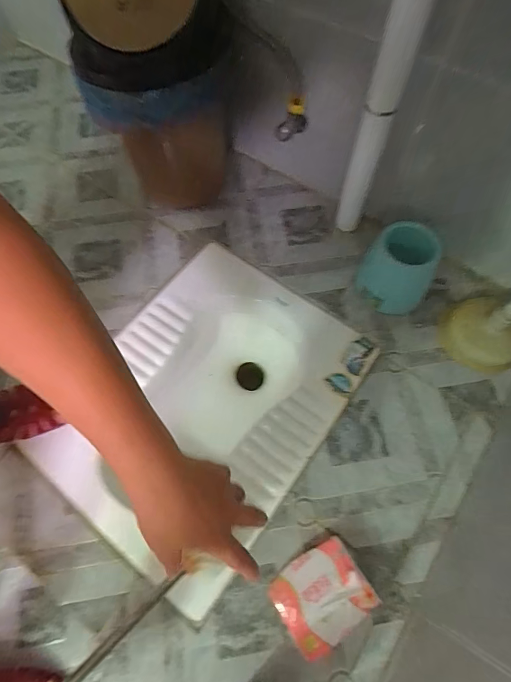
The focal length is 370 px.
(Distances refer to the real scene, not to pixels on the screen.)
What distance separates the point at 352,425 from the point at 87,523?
0.438 m

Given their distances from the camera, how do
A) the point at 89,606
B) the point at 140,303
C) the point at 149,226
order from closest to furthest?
the point at 89,606 → the point at 140,303 → the point at 149,226

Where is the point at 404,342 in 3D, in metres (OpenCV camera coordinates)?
(0.265, 0.003, 0.660)

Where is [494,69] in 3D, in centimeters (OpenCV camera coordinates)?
(31.6, -35.9, 49.0)

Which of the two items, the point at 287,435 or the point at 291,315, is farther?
the point at 291,315

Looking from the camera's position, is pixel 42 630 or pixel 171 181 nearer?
pixel 42 630

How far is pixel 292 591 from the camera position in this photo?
1.584 feet

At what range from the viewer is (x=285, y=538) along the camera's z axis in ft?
1.808

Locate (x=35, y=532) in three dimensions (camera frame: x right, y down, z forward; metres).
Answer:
(-0.326, 0.284, 0.548)

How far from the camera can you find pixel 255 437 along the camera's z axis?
616 mm

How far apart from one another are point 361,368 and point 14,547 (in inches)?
23.75

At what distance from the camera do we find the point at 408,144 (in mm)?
595

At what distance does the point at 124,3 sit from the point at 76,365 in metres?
0.573

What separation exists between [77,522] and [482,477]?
0.617 m

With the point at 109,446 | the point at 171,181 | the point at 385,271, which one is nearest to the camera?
the point at 109,446

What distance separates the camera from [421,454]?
0.586 meters

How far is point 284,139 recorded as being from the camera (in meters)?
0.724

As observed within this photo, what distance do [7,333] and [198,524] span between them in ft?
0.662

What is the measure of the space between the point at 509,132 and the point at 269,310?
46.8cm

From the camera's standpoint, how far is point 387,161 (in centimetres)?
63.8

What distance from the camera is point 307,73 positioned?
25.87 inches

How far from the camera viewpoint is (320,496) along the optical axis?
57.1 cm
